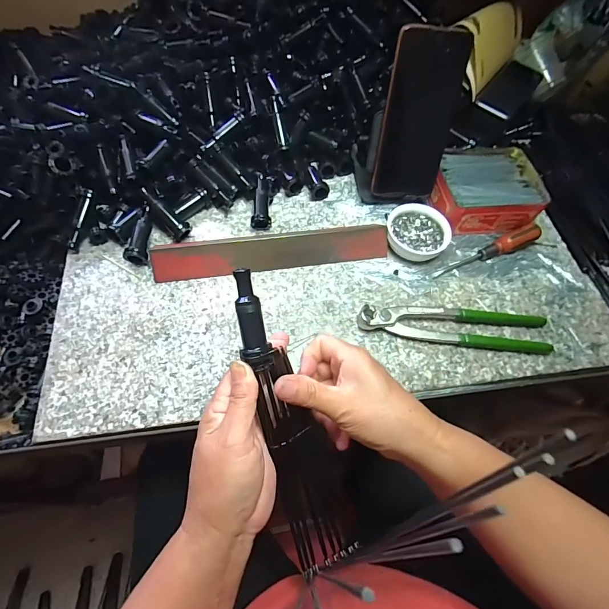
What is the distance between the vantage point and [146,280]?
15.54 inches

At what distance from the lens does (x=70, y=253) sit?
404 mm

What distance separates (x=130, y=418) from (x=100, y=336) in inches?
3.61

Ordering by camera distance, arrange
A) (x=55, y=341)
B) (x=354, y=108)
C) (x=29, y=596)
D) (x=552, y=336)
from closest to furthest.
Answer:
(x=55, y=341) → (x=552, y=336) → (x=354, y=108) → (x=29, y=596)

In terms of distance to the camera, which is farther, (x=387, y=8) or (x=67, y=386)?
(x=387, y=8)

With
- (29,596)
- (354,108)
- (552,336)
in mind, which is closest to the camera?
(552,336)

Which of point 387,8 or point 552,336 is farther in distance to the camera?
point 387,8

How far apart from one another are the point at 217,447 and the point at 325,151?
39.0cm

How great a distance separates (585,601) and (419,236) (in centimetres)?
34.6

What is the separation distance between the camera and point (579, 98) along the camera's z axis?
24.05 inches

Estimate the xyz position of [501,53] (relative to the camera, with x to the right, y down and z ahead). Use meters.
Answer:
(0.305, -0.389, 0.566)

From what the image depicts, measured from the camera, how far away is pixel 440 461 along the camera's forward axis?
26.2 cm

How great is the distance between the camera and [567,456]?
2.658ft

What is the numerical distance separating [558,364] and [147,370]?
41.5 centimetres

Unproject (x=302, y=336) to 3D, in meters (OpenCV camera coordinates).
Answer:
(-0.002, 0.033, 0.376)

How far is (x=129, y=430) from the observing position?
0.32 metres

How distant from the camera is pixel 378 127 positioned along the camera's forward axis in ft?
1.36

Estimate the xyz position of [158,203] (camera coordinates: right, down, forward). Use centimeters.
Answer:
(-16.1, -11.2, 40.3)

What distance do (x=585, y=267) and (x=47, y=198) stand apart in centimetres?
62.7

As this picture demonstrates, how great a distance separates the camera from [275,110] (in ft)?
1.48

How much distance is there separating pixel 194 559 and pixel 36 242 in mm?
360

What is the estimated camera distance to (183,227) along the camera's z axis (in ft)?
1.33

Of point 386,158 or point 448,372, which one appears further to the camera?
point 386,158
